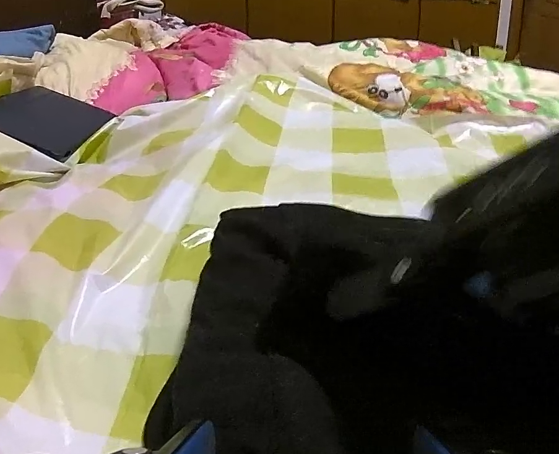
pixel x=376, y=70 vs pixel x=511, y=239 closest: Pixel x=511, y=239.
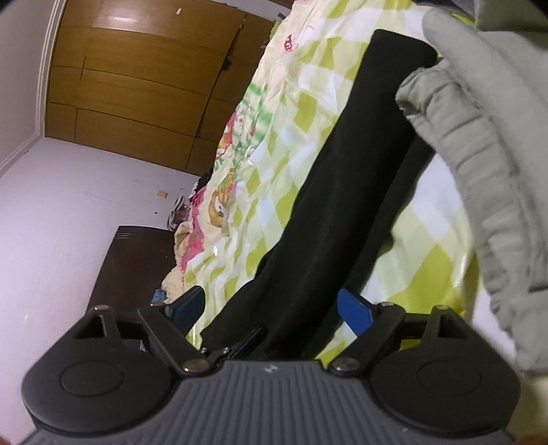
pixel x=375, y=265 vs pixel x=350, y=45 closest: Pixel x=375, y=265.
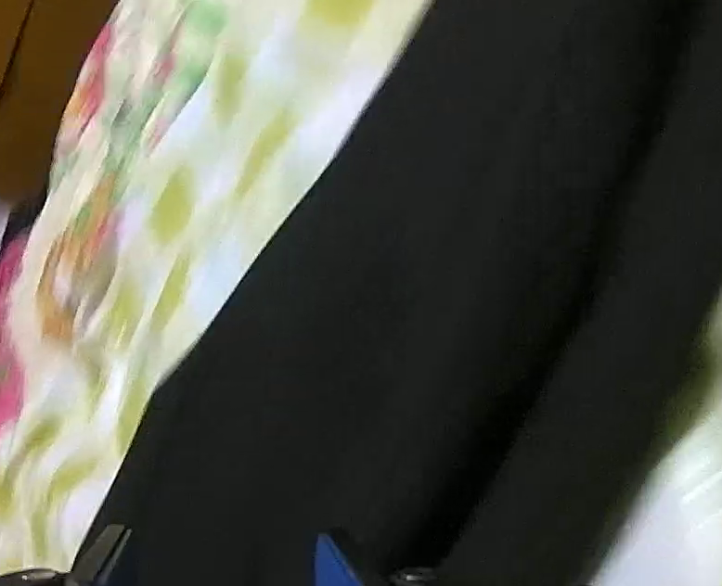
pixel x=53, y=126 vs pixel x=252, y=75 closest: Pixel x=252, y=75.
